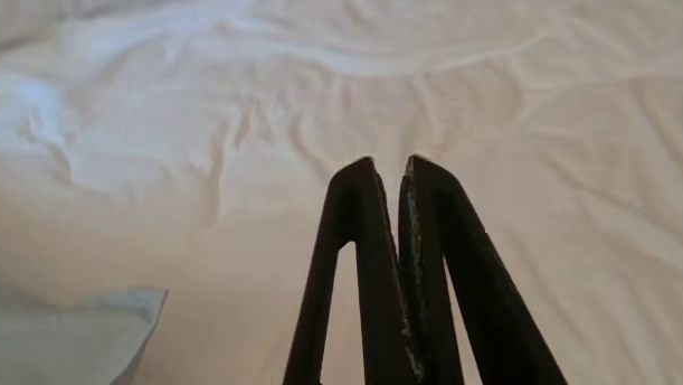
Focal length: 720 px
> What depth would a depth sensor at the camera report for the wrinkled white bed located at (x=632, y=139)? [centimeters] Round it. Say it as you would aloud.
Fifty-nine centimetres
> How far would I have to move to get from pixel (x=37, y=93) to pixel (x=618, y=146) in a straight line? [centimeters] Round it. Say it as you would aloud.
Sixty-eight centimetres
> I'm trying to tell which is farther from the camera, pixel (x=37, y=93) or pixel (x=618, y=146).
Pixel (x=37, y=93)
